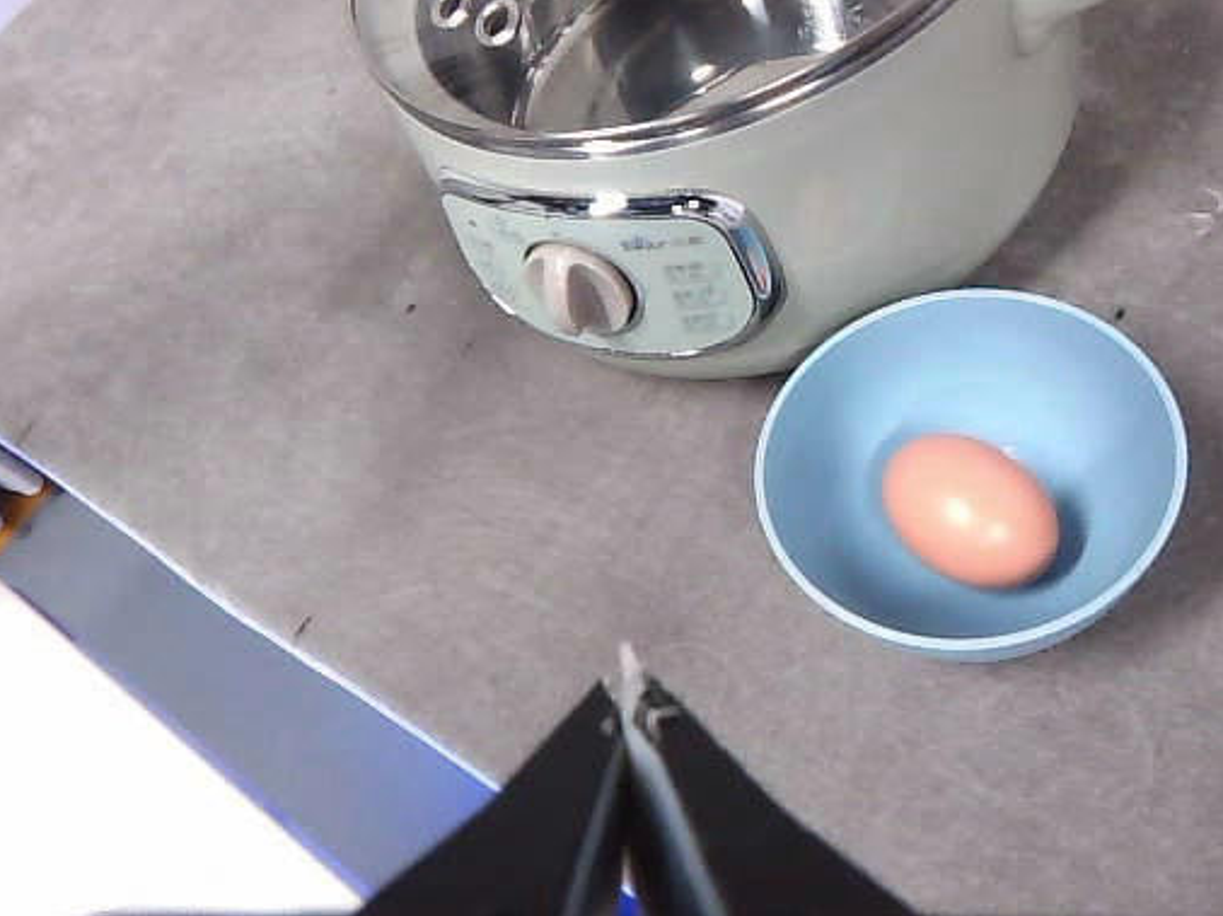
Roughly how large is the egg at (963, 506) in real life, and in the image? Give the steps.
True span ≈ 5.8 cm
Edge pixels: (895, 452), (1042, 569)
Apparent span = √((1042 - 895)² + (569 - 452)²) = 188 px
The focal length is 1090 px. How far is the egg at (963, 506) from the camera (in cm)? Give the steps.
Distance from the camera = focal length × true span / apparent span = 1090 × 5.8 / 188 = 33.6 cm
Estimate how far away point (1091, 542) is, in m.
0.333
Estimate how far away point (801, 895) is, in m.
0.083
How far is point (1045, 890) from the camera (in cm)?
30.8
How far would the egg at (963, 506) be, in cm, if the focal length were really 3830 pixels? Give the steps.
Distance from the camera = focal length × true span / apparent span = 3830 × 5.8 / 188 = 118.2 cm
